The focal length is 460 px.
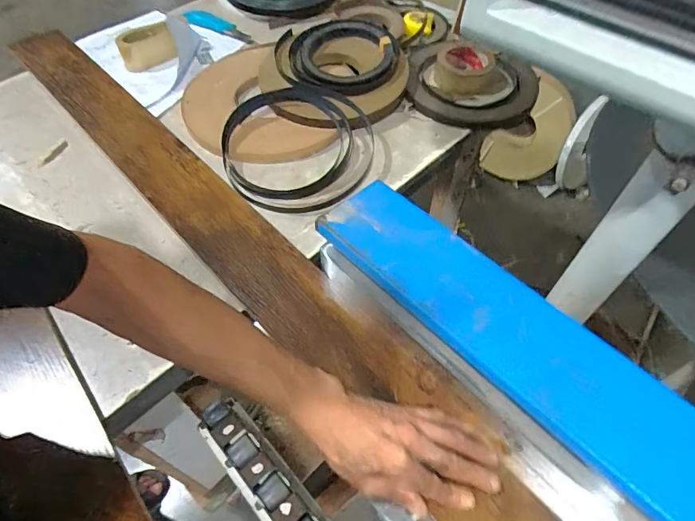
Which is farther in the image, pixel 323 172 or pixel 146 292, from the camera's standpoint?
pixel 323 172

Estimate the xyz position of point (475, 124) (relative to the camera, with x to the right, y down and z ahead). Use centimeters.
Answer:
(21.8, -23.2, 77.7)

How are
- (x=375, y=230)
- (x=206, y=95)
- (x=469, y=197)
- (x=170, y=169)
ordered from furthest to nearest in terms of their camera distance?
(x=469, y=197), (x=206, y=95), (x=170, y=169), (x=375, y=230)

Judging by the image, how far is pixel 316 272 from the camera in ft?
1.81

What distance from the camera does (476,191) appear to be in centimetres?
195.4

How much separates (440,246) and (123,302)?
0.30 metres

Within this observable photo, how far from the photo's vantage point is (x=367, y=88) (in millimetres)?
740

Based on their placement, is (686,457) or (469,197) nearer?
(686,457)

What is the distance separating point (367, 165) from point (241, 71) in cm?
31.3

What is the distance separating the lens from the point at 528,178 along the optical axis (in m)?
1.87

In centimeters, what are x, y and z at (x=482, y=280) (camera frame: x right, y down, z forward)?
(13.2, 1.9, 44.3)

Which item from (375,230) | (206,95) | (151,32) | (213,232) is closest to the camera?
(375,230)

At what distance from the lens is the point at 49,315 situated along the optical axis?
53.9 cm

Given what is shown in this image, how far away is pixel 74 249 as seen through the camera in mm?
342

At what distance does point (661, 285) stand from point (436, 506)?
0.38 meters

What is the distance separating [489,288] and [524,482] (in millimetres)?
180

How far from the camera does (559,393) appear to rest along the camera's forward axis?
0.39 metres

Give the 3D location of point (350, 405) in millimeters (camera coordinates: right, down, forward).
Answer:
(3, 132, 413)

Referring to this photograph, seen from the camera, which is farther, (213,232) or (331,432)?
(213,232)

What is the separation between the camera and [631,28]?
34.0 centimetres

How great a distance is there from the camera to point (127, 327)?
0.38 m

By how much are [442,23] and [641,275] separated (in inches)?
24.63

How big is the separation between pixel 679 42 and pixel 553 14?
3.62 inches
